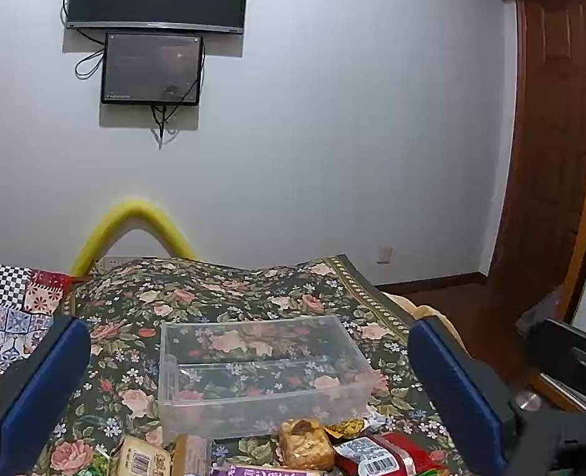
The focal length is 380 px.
Which one is deeper in the image, the floral bedspread located at (138,355) or the yellow foam tube located at (133,209)?
Answer:
The yellow foam tube
Which one is deeper in the image, point (187,290) or the red packet located at (387,458)?
Answer:
Point (187,290)
Which one is deeper in the image, point (152,471) or point (138,242)?
Answer:
Point (138,242)
Which one is deeper in the image, point (550,390) or point (394,52)?
Answer:
Point (394,52)
Can you tell if point (249,166) is more than 80 centimetres away from the camera? Yes or no?
Answer:
Yes
